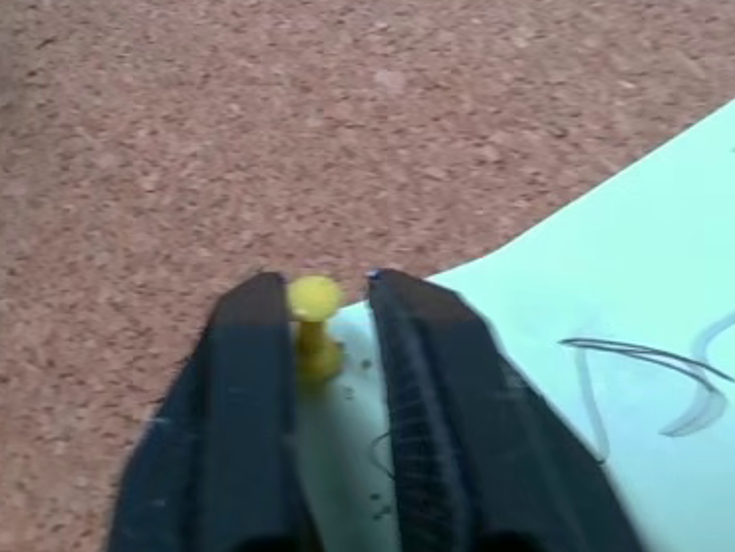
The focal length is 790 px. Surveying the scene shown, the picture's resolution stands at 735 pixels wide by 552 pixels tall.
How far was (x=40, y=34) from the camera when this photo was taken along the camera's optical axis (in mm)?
155

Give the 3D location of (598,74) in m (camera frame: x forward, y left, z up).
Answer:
(0.143, -0.040, 0.036)

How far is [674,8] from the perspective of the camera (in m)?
0.15

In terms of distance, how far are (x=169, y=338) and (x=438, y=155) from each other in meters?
0.05

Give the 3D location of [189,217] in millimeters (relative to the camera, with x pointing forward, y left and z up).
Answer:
(124, 29, 9)

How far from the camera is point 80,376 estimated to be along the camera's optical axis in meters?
0.11

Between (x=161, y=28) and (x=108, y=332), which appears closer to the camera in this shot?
(x=108, y=332)

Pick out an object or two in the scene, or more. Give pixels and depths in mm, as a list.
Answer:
- note (658, 386): 105 mm
- yellow pushpin (314, 328): 98 mm

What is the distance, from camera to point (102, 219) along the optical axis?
0.12 meters

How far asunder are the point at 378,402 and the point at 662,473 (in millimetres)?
34

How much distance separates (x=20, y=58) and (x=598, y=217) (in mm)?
114

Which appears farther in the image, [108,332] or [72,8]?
[72,8]

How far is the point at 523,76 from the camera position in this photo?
0.14 m

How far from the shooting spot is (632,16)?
153 millimetres

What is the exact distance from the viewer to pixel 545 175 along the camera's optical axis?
0.13 meters

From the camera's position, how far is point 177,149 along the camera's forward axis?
0.13 metres

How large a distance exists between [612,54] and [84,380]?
0.11 metres

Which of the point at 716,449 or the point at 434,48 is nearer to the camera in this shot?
the point at 716,449
